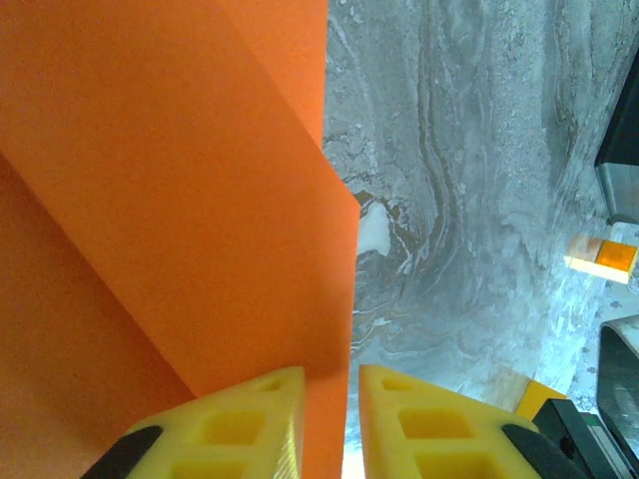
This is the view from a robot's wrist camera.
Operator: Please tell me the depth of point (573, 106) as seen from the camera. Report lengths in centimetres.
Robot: About 23.4 cm.
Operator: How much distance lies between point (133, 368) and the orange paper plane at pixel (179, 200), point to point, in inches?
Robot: Around 1.4 in.
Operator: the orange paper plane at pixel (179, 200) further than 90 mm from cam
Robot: no
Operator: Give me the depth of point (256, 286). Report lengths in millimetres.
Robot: Its depth is about 76 mm.
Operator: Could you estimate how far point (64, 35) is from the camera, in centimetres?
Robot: Around 5.1 cm.
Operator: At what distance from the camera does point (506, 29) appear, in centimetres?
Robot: It's roughly 15.0 cm from the lens.
